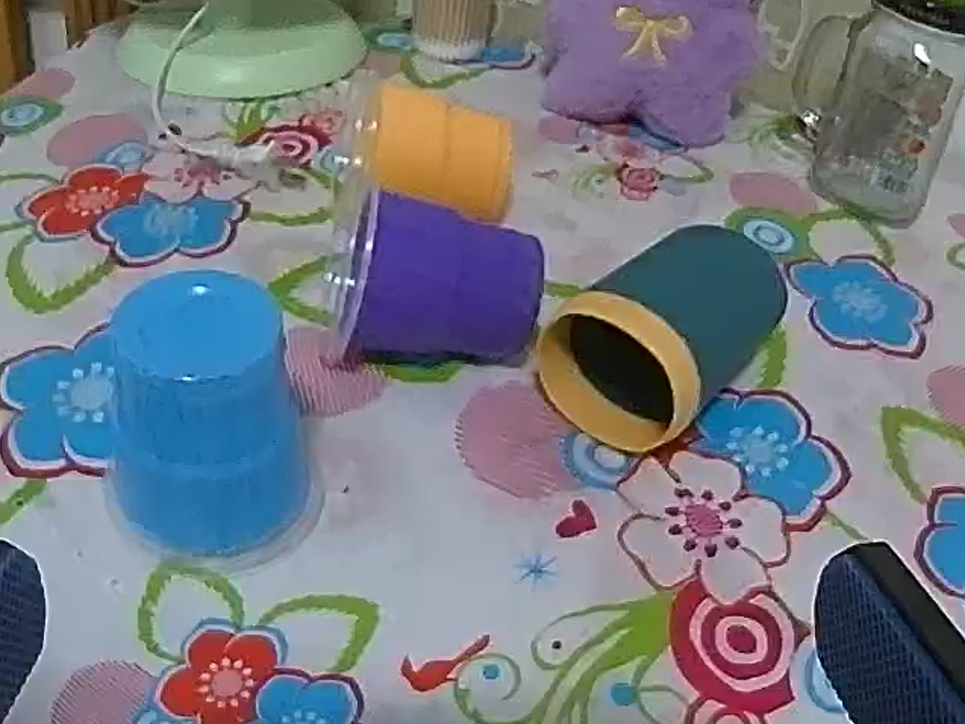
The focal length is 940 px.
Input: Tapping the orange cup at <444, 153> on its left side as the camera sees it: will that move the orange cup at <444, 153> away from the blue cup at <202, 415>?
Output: yes
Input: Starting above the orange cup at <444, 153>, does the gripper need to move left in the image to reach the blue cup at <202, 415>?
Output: yes
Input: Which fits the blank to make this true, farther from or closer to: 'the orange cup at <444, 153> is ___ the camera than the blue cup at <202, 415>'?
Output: farther from
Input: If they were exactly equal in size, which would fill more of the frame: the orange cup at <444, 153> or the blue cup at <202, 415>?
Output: the blue cup
